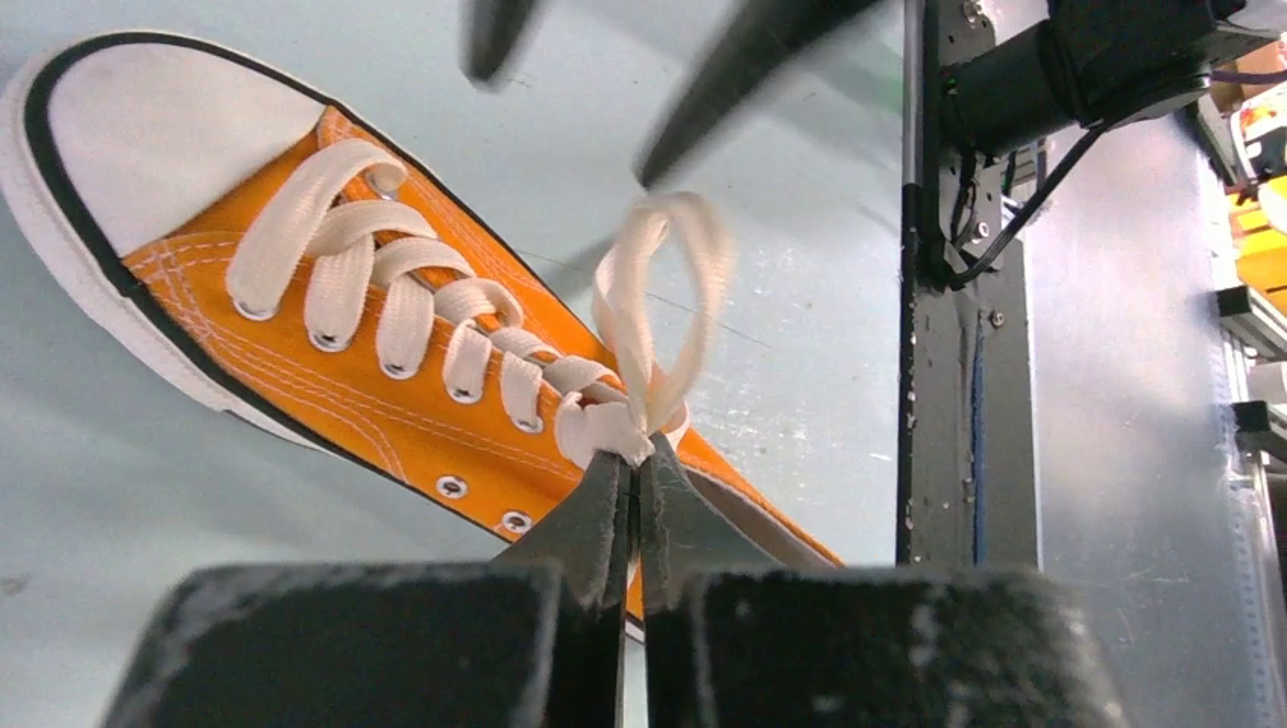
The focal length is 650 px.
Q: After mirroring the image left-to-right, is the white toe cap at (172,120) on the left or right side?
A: Right
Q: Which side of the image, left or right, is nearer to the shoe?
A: Left
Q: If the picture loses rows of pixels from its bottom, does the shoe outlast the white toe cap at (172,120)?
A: No
